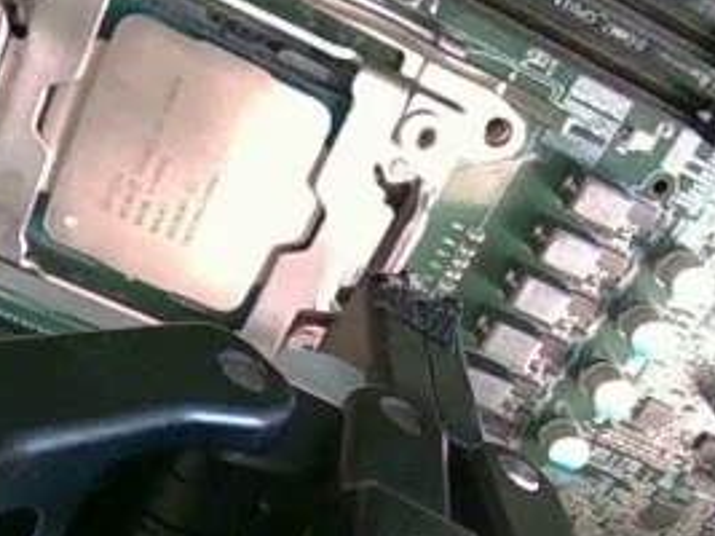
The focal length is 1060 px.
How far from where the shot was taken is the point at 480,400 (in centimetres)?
20.7

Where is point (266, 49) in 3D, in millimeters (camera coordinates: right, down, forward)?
(-15, -36, 182)

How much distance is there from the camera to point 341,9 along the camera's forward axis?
18.2 cm

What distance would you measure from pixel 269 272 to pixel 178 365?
8.5cm

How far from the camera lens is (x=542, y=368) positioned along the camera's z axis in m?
0.211

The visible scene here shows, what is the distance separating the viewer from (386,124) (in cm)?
18.3

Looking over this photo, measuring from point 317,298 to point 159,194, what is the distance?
34mm

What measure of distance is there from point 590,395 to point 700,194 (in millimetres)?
42

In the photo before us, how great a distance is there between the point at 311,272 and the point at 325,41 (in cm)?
4.0

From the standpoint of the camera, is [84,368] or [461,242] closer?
[84,368]

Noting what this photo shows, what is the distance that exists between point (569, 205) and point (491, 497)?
87 mm

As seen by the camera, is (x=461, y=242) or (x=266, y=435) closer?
(x=266, y=435)

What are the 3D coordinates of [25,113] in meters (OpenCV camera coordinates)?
(-0.056, -0.026, 0.181)

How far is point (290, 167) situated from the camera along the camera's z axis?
0.185 metres

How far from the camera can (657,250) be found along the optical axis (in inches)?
8.01

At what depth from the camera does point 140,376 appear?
103mm

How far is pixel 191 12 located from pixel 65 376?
96 mm

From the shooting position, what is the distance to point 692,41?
185 millimetres

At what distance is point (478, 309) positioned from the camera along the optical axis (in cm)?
20.6

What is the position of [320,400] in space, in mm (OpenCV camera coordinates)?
(-4, 16, 123)

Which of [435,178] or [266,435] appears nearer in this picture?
[266,435]
